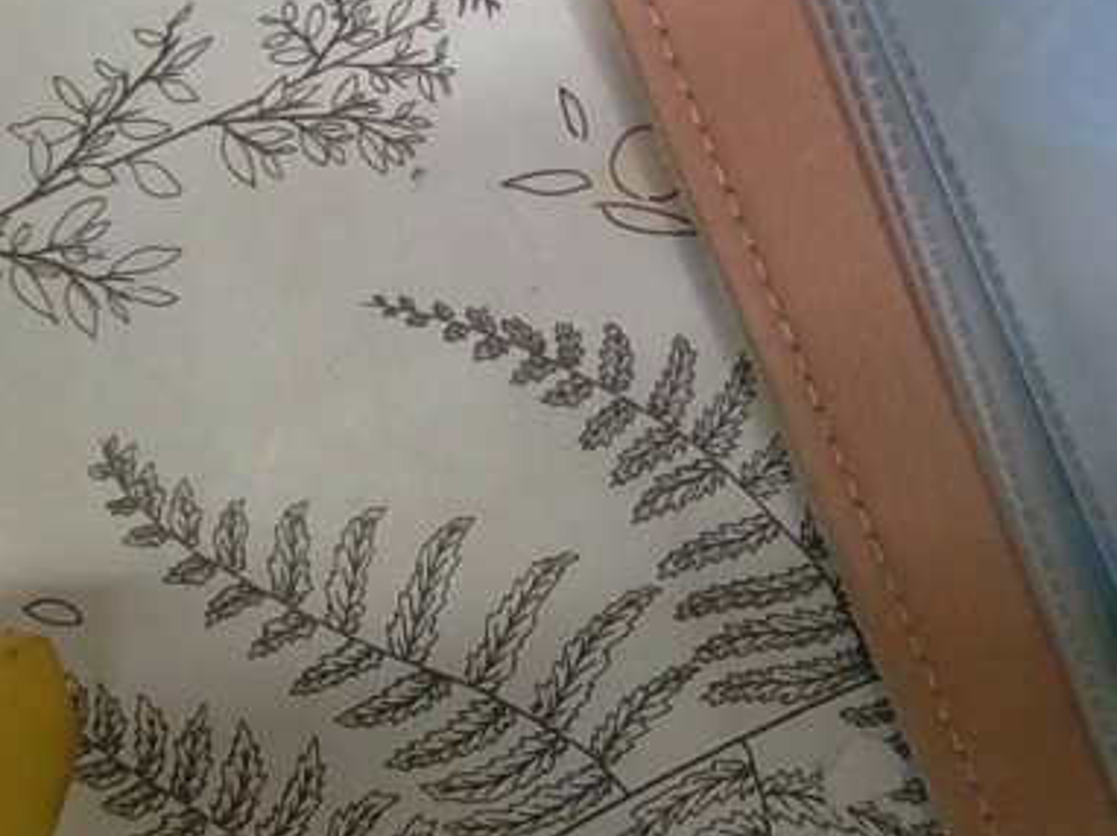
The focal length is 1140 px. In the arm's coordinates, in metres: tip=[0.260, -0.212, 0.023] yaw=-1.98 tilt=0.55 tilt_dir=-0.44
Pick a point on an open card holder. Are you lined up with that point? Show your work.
Open card holder: pixel (823, 439)
Going straight down, the gripper lands at: (631, 655)
Gap right in the image ≈ 0.017 m
Gap up in the image ≈ 0.019 m
Image right, in the arm's axes = (cos(yaw), sin(yaw)) = (cos(-1.98), sin(-1.98)) = (-0.398, -0.917)
Image up, in the arm's axes = (-sin(yaw), cos(yaw)) = (0.917, -0.398)
Move = gap right · image right + gap up · image up = 0.017 · (-0.398, -0.917) + 0.019 · (0.917, -0.398) = (0.011, -0.023) m
Goal = tip + move = (0.260, -0.212) + (0.011, -0.023) = (0.271, -0.235) m
Length of the move = √(0.011² + (-0.023)²) = 0.025 m
Lined up (within 0.02 m)? 0.025 ≥ 0.02, so no
